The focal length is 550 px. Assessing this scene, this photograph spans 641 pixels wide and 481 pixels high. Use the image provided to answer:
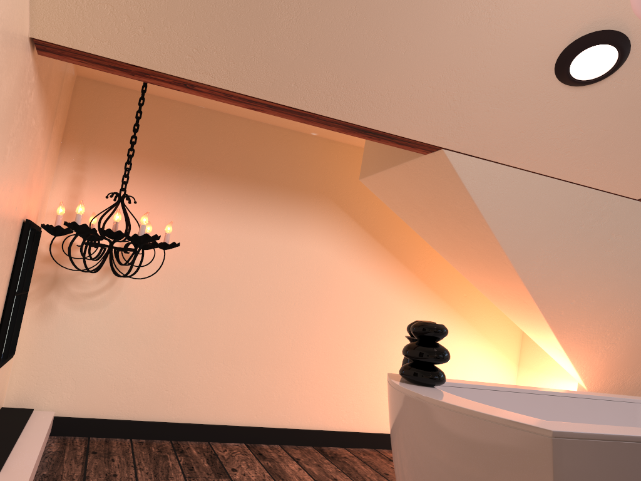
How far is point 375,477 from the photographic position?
2.97 meters

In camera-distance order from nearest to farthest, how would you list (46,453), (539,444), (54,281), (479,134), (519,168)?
1. (539,444)
2. (479,134)
3. (519,168)
4. (46,453)
5. (54,281)

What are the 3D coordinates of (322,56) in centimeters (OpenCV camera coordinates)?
(1, -69, 185)

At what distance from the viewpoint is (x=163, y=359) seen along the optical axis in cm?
313

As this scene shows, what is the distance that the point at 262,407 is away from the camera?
3.34 meters

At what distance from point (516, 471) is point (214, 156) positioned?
2.48 metres

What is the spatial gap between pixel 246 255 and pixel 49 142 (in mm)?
1214

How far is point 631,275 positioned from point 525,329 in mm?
649

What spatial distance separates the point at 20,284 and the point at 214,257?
1.05 metres

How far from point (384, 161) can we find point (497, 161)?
23.4 inches

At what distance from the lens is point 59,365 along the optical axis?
294 centimetres

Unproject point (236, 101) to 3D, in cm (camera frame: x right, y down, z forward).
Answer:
(-31, -59, 203)

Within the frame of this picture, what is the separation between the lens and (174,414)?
124 inches

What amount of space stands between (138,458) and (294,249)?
145cm

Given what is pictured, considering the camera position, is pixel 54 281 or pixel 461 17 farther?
pixel 54 281

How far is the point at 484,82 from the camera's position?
1.98 metres

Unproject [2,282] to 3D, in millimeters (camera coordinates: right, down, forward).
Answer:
(-1211, 74, 2110)

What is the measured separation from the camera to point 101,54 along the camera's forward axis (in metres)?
1.79

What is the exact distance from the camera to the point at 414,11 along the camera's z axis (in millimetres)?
1734

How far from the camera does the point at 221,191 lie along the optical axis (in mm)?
3264

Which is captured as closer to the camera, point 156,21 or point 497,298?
point 156,21

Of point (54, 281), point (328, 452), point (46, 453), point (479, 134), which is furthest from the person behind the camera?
point (328, 452)

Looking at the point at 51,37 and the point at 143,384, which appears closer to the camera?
the point at 51,37
